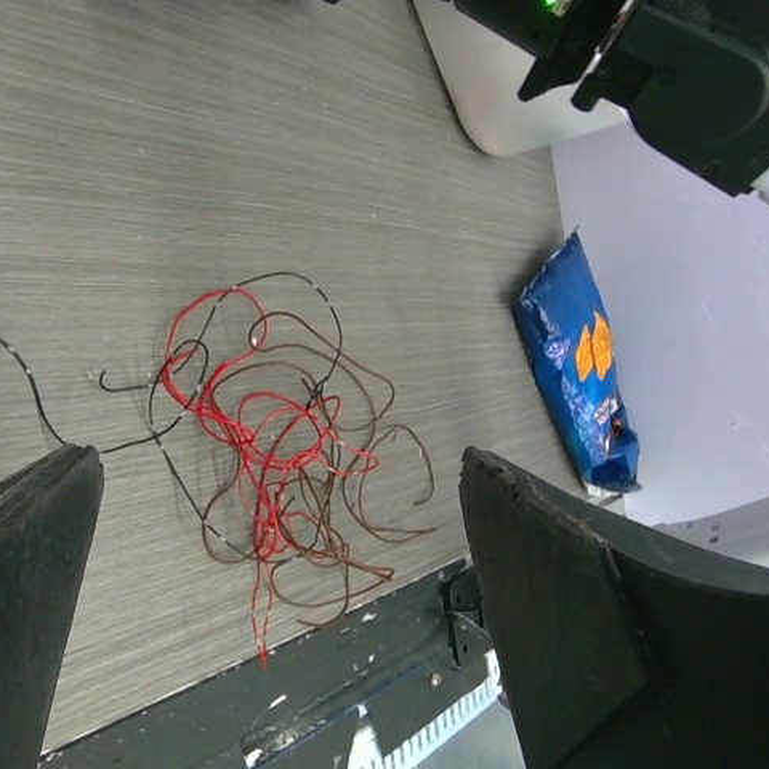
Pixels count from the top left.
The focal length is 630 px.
Give the true size of the blue chip bag along its longest axis. Measure in millimeters.
=> 269 millimetres
